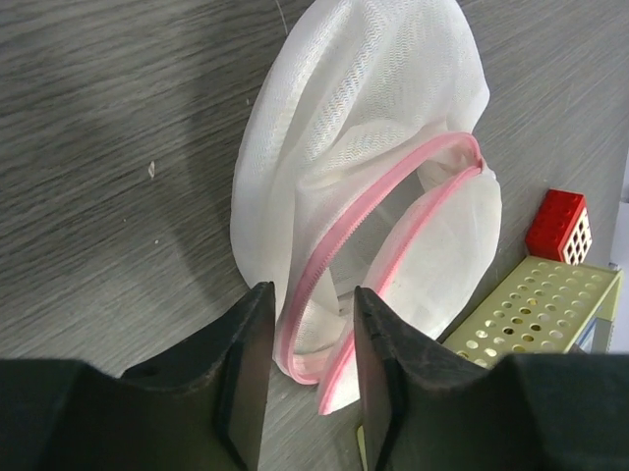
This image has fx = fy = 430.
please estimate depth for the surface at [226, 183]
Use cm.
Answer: Approx. 18.0 cm
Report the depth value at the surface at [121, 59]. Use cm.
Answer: Approx. 14.1 cm
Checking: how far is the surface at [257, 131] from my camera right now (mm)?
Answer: Approx. 141 mm
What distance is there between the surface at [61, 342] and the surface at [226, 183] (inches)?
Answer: Approx. 3.4 in
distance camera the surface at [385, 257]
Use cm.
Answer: Approx. 17.5 cm
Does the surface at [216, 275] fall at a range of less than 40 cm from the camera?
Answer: Yep
